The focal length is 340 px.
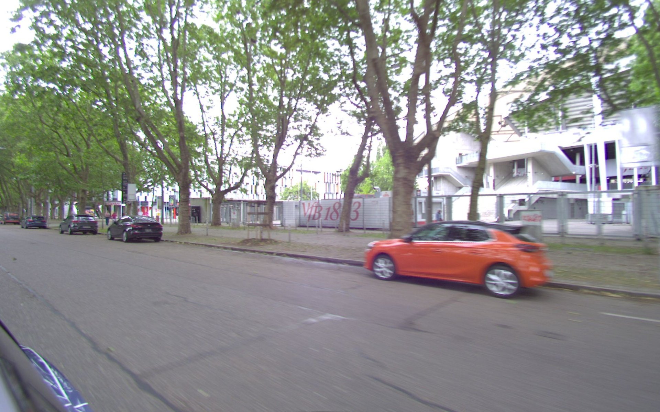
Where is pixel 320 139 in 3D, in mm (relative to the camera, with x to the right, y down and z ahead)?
(-360, -5576, 29943)

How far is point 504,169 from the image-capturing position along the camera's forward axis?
206 ft

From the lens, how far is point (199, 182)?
3210cm

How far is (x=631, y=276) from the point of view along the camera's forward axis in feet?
24.6

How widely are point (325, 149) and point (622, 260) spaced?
22735 millimetres

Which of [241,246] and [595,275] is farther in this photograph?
[241,246]

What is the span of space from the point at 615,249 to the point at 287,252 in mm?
12727

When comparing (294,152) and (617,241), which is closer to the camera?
(617,241)

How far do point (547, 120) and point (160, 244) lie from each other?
24259mm

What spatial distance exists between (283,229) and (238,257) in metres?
16.5

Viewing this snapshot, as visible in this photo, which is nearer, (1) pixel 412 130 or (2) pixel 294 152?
(1) pixel 412 130

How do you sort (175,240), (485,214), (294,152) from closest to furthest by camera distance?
(175,240), (294,152), (485,214)

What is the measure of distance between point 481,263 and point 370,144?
1875cm

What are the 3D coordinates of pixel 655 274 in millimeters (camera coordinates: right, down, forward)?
(7894, 1623, 8180)

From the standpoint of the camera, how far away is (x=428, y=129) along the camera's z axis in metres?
11.0

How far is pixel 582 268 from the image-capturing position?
9.05 metres

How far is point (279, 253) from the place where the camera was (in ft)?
43.5

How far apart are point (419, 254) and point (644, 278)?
485cm

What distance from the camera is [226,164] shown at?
36.1 metres

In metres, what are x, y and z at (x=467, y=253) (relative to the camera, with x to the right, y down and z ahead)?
(2.83, 0.94, 6.81)

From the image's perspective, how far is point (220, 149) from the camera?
39.6m

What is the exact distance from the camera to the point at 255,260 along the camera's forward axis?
38.0 ft

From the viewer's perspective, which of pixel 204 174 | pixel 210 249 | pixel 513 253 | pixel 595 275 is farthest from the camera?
pixel 204 174
